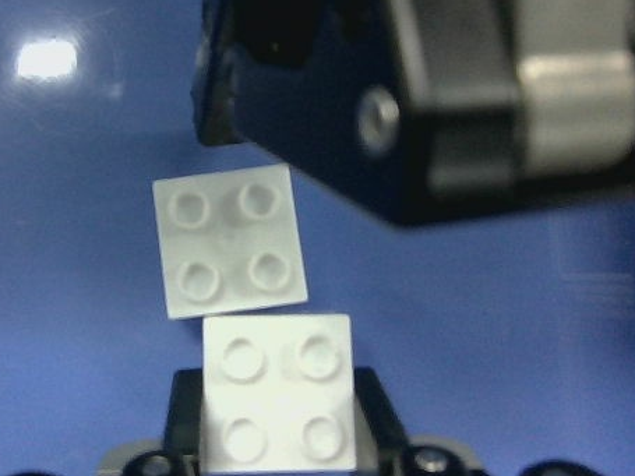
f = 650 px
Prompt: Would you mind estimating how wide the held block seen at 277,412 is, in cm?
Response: About 3.2cm, judging by the image.

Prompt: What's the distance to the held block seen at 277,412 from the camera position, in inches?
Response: The camera is 5.4in from the held block seen at 277,412.

